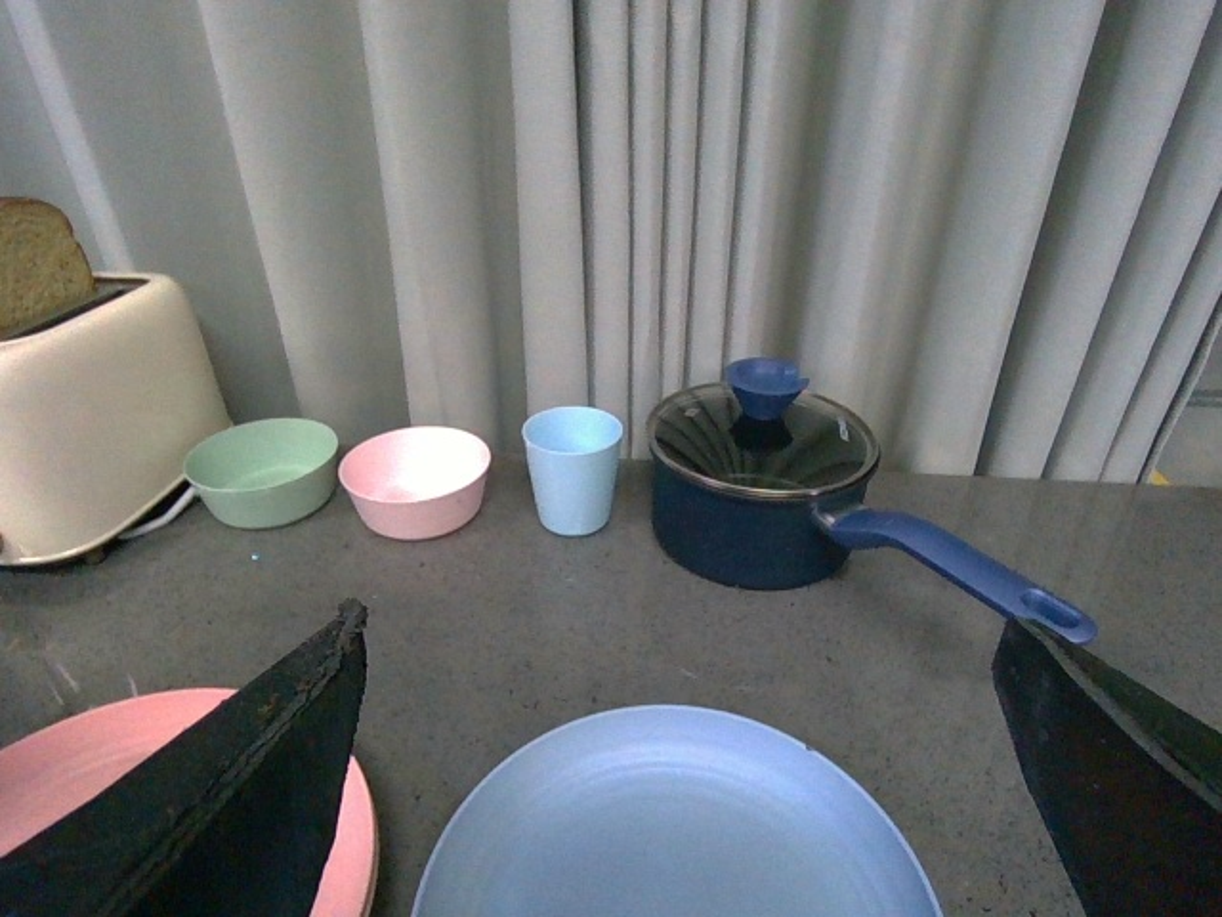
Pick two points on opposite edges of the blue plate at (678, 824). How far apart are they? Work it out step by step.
Physical span: about 20.0 cm
Edges: (457, 810), (883, 810)
Apparent span = 883 - 457 = 426 px
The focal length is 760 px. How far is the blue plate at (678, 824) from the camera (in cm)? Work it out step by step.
Distance = focal length * physical span / apparent span = 760 * 20.0 / 426 = 35.7 cm
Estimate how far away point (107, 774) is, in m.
0.382
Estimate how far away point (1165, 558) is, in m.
0.582
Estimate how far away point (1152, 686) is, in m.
0.467
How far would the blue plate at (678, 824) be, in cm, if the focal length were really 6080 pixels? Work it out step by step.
Distance = focal length * physical span / apparent span = 6080 * 20.0 / 426 = 285.4 cm
